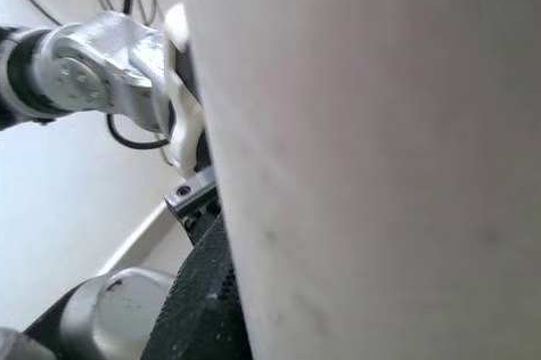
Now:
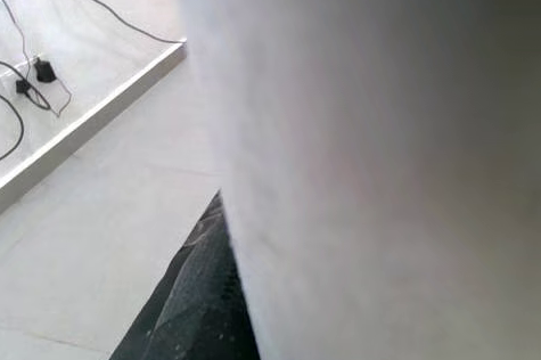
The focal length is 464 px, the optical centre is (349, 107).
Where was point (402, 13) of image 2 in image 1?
out of view
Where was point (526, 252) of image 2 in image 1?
out of view
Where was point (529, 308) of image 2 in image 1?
out of view
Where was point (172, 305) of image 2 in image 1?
on the gripper
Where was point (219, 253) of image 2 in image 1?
on the gripper
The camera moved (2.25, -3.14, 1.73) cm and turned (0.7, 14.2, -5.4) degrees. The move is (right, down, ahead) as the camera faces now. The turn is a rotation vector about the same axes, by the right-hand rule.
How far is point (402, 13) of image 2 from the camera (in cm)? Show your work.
Same point in image 1: out of view, so can't triangulate
Depth by eye ≈ 4.3 cm
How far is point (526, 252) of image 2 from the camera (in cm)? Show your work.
Same point in image 1: out of view, so can't triangulate
Depth by eye ≈ 5.2 cm
